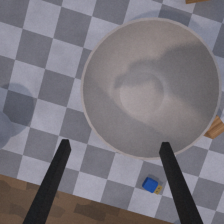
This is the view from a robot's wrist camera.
### What's the along-axis gap between the gripper tips and the bowl at pixel (150, 87)?
10.7 centimetres

### How much approach distance remains between the fingertips and the plug at pixel (151, 185)?
3.0 centimetres

### What's the horizontal offset of the bowl at pixel (150, 87) from the tool tip in this view?
right by 5.1 centimetres

